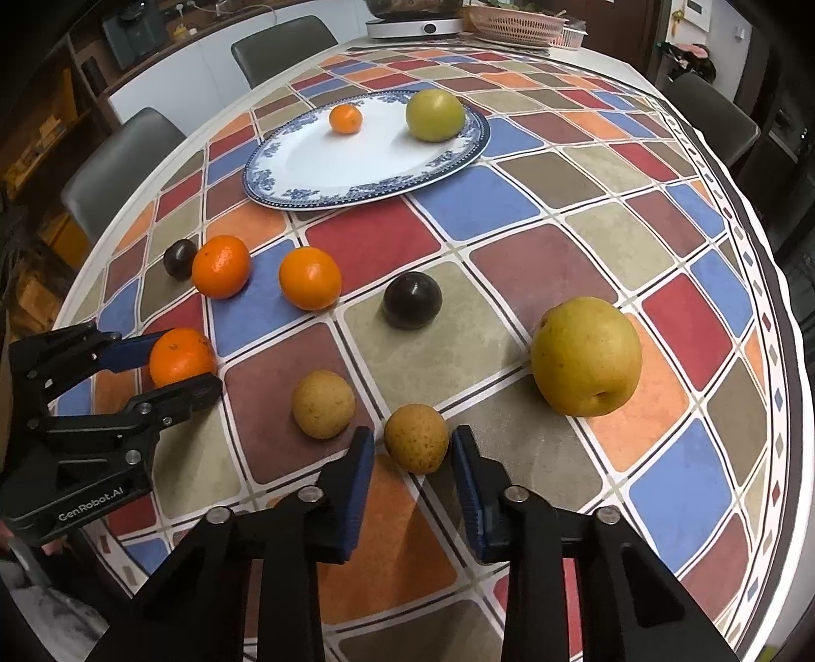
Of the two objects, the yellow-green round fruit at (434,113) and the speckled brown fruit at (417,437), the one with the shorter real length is the speckled brown fruit.
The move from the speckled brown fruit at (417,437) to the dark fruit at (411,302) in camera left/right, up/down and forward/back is 0.2 cm to the left, 5.3 cm up and 2.7 cm forward.
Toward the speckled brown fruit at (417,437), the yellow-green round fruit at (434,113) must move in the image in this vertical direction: down.
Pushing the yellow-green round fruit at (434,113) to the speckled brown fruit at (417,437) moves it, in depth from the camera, closer
